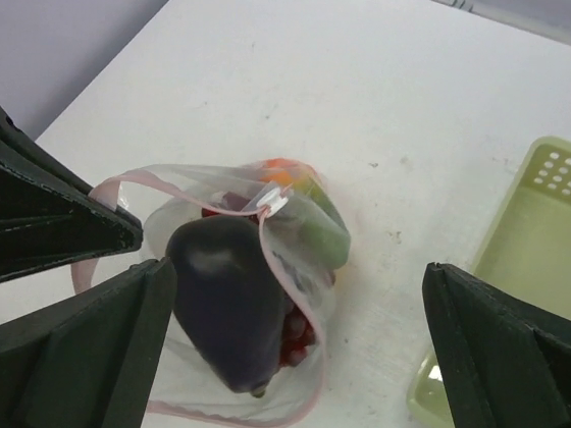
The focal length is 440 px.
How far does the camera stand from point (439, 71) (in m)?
0.576

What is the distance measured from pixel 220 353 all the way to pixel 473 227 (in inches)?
13.22

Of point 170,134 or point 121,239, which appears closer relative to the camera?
point 121,239

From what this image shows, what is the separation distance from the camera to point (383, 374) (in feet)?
1.431

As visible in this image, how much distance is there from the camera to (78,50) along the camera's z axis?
26.33 inches

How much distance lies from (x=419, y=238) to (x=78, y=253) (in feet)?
1.194

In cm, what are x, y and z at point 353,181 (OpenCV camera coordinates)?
(8.2, -3.9, 53.2)

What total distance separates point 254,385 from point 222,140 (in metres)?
0.375

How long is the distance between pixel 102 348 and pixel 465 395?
0.088m

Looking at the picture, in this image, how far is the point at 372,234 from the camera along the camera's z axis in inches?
19.66

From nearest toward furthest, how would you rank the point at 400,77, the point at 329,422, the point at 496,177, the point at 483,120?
the point at 329,422 < the point at 496,177 < the point at 483,120 < the point at 400,77

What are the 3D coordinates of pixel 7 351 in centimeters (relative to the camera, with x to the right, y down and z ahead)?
(-4.4, 2.2, 7.2)

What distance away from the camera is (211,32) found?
0.685 metres

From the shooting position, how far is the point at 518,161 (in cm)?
50.3

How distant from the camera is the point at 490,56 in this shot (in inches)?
22.50

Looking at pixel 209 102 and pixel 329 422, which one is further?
pixel 209 102

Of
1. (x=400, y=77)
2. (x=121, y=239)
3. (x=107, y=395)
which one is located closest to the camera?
(x=107, y=395)

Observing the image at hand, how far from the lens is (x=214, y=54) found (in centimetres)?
66.3

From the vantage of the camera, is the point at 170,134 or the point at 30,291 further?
the point at 170,134

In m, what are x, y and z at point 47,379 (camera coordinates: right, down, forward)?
(-0.042, 0.029, 0.079)

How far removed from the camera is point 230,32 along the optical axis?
0.676 meters

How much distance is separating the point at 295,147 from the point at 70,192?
15.02 inches
